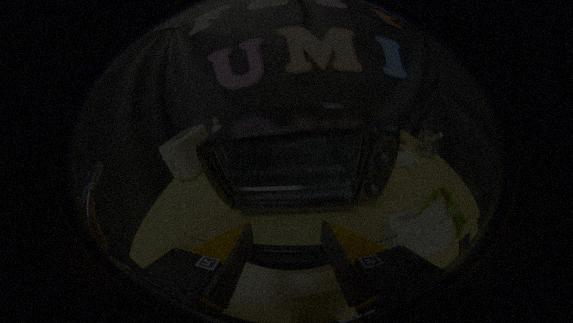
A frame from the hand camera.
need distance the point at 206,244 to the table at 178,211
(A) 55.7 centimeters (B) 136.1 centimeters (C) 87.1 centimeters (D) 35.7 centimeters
D
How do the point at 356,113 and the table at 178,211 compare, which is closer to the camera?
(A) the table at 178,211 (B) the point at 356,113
B
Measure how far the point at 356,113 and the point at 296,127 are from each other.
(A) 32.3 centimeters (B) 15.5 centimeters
B
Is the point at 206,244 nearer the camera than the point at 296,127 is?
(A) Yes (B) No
A
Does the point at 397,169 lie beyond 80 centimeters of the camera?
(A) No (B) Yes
A
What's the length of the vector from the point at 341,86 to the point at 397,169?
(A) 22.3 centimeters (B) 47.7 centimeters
B
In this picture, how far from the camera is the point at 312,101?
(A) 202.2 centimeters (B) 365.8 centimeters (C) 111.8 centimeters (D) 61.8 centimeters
D
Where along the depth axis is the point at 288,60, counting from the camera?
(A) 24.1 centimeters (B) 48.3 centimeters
B
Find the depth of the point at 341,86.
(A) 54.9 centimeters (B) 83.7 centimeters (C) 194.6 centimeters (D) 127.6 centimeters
A
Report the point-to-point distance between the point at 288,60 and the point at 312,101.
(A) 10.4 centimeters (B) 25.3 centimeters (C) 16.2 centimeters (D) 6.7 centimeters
B
